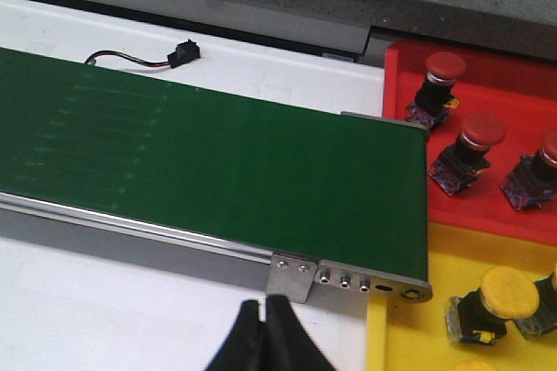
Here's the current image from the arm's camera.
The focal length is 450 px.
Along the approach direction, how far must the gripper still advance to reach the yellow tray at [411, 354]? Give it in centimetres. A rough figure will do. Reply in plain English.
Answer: Moving straight along its axis, the tool tip reaches the level of the yellow tray at [411, 354] after 19cm.
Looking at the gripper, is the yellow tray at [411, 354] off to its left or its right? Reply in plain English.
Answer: For alignment with the yellow tray at [411, 354], the direction of travel is right.
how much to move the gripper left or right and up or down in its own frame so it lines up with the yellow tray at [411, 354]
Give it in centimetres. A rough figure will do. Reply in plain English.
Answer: The sideways and vertical offset from the gripper's axis to the yellow tray at [411, 354] is 11cm to the right and 15cm down.
